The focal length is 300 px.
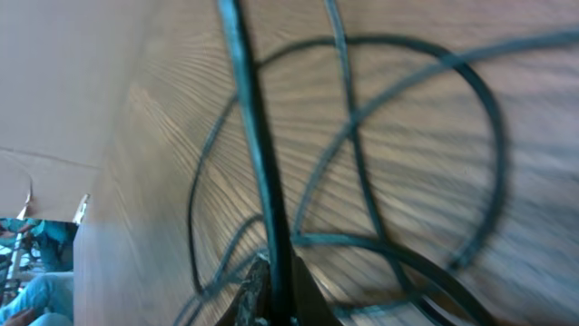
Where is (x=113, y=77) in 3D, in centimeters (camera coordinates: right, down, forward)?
(-38.6, -18.7, 63.9)

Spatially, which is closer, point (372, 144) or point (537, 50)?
point (537, 50)

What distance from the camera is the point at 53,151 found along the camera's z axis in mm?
625

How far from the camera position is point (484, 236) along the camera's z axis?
0.110m

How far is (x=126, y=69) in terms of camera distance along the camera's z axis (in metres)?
0.645

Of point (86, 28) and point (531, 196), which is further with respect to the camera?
point (86, 28)

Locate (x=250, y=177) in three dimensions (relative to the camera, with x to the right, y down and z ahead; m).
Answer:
(-0.031, 0.011, 0.228)

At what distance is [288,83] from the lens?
22.2 centimetres

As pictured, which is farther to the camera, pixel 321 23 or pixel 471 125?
pixel 321 23

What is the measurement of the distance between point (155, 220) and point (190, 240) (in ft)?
0.328

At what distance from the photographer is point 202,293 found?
23.7 cm

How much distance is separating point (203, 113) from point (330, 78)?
17.7 centimetres

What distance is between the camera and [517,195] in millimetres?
106

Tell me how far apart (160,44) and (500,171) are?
0.579 meters

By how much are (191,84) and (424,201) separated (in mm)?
325

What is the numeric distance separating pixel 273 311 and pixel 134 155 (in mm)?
492

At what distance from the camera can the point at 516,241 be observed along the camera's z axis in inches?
4.04

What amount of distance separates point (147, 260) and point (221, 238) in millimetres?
160

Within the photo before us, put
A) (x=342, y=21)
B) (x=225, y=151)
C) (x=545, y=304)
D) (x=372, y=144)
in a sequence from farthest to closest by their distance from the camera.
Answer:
1. (x=225, y=151)
2. (x=342, y=21)
3. (x=372, y=144)
4. (x=545, y=304)

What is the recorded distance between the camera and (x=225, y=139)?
0.271 metres

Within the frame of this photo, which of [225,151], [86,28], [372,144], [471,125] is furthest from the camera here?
[86,28]

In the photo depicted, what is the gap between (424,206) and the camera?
0.128m

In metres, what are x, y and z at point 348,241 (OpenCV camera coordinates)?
(0.030, 0.040, 0.151)
